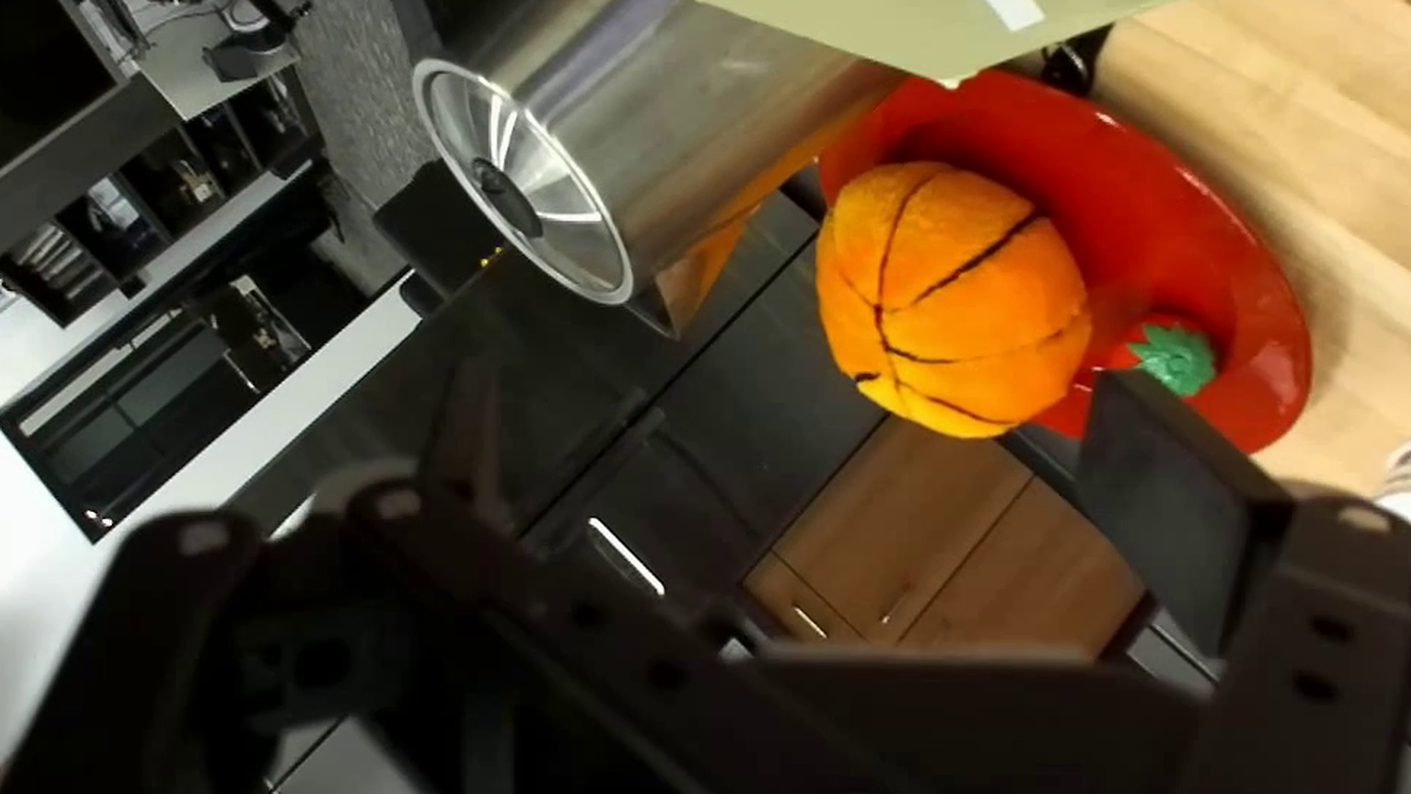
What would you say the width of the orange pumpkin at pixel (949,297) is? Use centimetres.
13.6 cm
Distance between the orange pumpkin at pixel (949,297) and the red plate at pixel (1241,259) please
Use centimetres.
Close to 11.9 cm.
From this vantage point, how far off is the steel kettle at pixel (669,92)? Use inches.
The depth is 14.3 in.
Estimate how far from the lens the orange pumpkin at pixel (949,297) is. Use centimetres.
The orange pumpkin at pixel (949,297) sits about 49.3 cm away.
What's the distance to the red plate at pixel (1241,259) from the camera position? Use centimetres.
About 45.2 cm from the camera.
